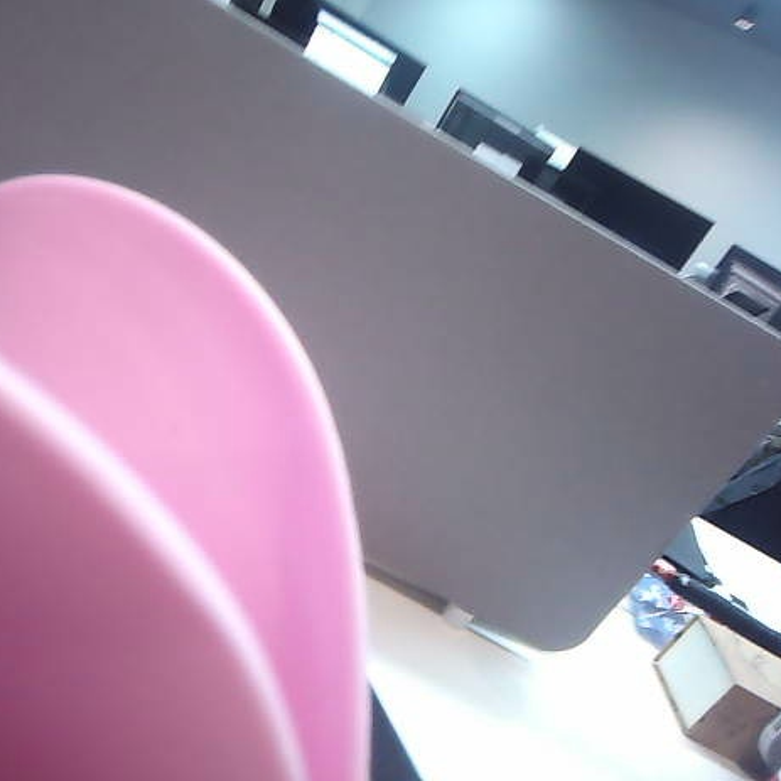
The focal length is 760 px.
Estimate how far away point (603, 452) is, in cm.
59.5
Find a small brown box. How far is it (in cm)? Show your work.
Position in the image: (726, 687)
Edge pixels: (656, 657), (769, 718)
Apparent size = √((769 - 656)² + (718 - 657)²) = 128 px
Actual size ≈ 12.9 cm
Depth = focal length · actual size / apparent size = 760 · 12.9 / 128 = 76.6 cm
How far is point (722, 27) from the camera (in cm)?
432.1
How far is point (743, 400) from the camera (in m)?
0.56
